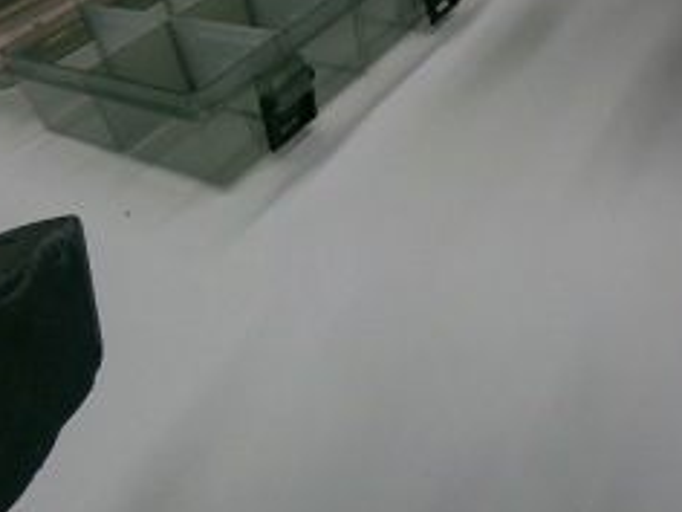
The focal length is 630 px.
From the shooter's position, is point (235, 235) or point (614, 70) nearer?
point (235, 235)

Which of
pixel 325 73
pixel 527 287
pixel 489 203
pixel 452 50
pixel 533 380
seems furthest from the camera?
pixel 452 50

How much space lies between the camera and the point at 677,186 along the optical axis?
205 mm

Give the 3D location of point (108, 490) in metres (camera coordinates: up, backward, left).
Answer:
(-0.059, -0.157, 0.059)

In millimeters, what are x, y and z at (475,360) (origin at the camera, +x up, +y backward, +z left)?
(-28, -168, -36)

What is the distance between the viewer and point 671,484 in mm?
136

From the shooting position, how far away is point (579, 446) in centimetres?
14.5

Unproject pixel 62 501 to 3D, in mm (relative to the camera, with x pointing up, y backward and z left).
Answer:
(-62, -157, 70)

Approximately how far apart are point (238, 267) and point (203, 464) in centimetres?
7.2

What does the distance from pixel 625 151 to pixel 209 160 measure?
0.500ft

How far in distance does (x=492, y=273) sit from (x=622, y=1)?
20.1cm

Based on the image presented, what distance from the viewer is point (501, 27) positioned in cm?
31.0

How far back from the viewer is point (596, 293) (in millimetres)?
178

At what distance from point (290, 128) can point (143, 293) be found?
0.282 ft

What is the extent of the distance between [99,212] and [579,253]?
0.583 ft

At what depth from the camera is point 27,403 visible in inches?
2.97

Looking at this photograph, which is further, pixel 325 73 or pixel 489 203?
pixel 325 73

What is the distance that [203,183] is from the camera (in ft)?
0.822

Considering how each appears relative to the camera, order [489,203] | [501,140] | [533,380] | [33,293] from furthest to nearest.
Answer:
[501,140] > [489,203] > [533,380] > [33,293]

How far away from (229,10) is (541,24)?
15.0 centimetres

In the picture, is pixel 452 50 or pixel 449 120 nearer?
pixel 449 120

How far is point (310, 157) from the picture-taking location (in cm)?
25.2

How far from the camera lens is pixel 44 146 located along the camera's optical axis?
11.65 inches
